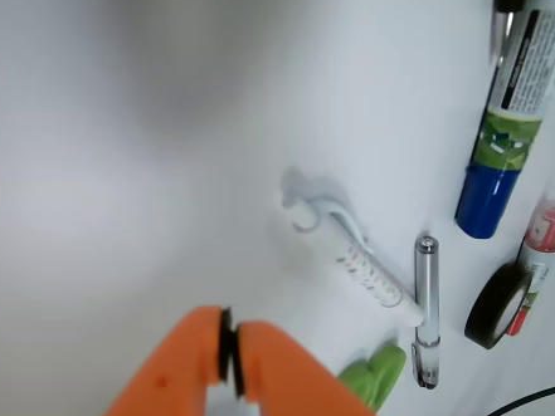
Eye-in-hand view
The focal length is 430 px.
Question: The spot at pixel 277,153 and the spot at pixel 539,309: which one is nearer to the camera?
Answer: spot at pixel 277,153

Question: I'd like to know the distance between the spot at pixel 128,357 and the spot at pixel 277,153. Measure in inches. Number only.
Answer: 2.4

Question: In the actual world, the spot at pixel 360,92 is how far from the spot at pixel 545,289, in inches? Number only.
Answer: 18.5

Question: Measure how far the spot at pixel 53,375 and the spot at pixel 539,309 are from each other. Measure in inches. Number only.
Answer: 21.5

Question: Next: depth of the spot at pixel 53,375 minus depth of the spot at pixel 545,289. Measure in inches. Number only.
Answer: -15.6

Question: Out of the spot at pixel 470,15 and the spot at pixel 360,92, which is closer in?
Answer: spot at pixel 360,92

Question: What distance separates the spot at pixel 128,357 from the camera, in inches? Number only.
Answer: 3.9

